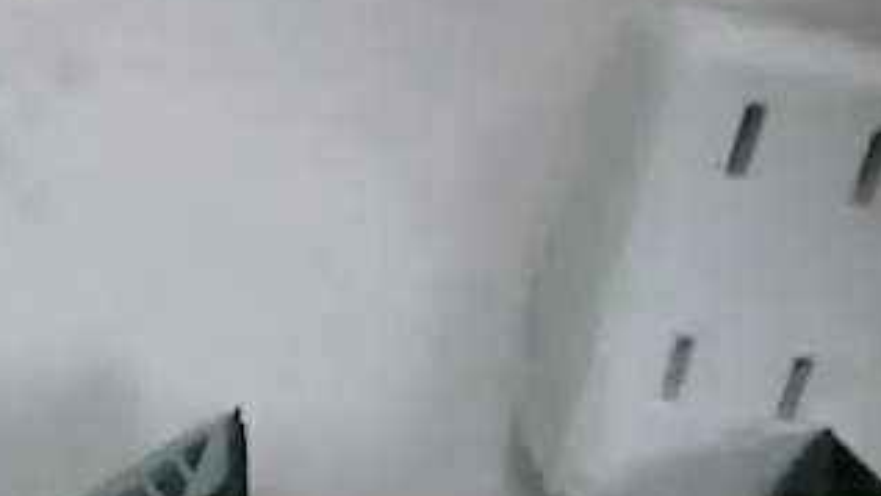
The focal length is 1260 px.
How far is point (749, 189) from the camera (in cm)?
12.1
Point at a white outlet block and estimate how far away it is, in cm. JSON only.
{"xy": [713, 295], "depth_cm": 12.3}
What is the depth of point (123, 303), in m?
0.136
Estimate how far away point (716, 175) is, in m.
0.121
